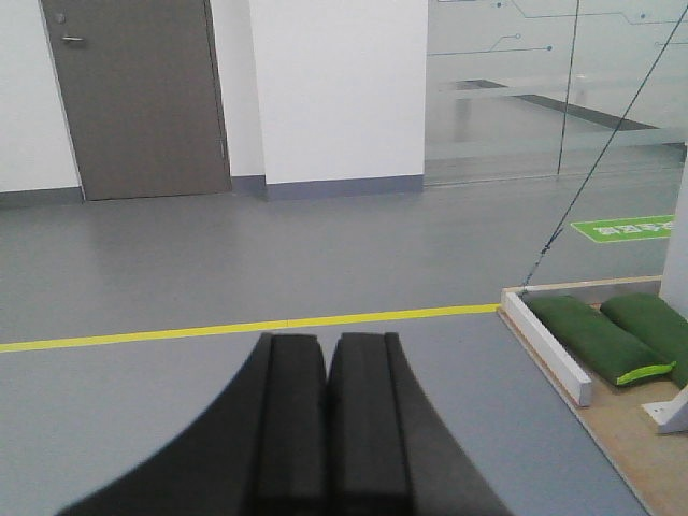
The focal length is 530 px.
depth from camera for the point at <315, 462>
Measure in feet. 0.3 feet.
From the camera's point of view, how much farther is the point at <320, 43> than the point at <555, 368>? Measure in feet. 4.5 feet.
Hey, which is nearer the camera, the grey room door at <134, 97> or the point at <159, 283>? The point at <159, 283>.
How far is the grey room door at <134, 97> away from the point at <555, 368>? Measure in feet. 8.8 feet.
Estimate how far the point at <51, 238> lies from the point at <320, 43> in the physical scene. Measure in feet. 5.8 feet.
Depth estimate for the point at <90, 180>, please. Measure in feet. 10.8 feet.
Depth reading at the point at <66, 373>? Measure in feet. 5.5 feet.
